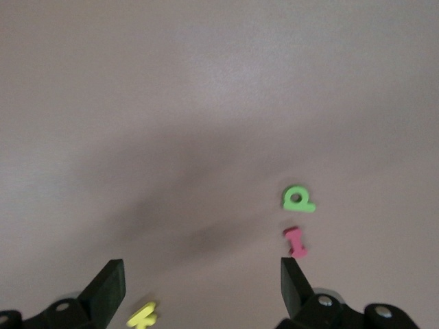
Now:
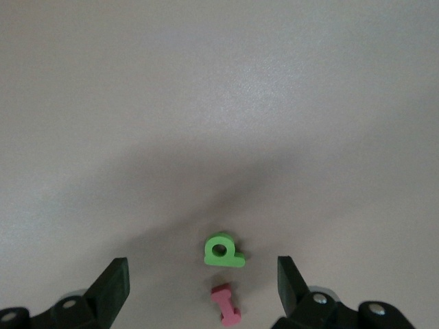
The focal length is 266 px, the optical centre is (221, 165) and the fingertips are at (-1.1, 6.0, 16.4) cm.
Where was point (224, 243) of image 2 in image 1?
[300, 193]
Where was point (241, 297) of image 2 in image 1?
[308, 236]
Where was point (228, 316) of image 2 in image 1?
[297, 250]
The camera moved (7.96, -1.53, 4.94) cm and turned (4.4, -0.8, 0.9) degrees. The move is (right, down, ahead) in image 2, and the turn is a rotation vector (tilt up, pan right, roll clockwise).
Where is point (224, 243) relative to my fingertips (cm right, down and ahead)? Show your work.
Same point in image 1: (300, 193)
Lens distortion: small
With the camera's turn undone = (300, 193) rotated by (-4.4, 0.8, -0.9) degrees = (306, 213)
Parallax in x = 306 − 224 = 82 px
Pixels from centre = 306 − 221 = 85 px
Depth = (focal length × move right − pixels from centre × move ahead) ÷ parallax = (266 × 7.96 − 85 × 4.94) ÷ 82 = (2117.36 − 419.9) ÷ 82 = 1697.46 ÷ 82 = 20.7 cm
Right of the camera = (x − centre x) × depth ÷ focal length = (224 − 221) × 20.7 ÷ 266 = 0.2 cm
Down from the camera = (y − centre y) × depth ÷ focal length = (243 − 165) × 20.7 ÷ 266 = 6.1 cm
From the fingertips = (right, down, depth) − fingertips = (0.2, 6.1, 20.7) − (-1.1, 6.0, 16.4) = (1.3, 0.1, 4.3) cm
Would the fingertips close on that exact spot? no
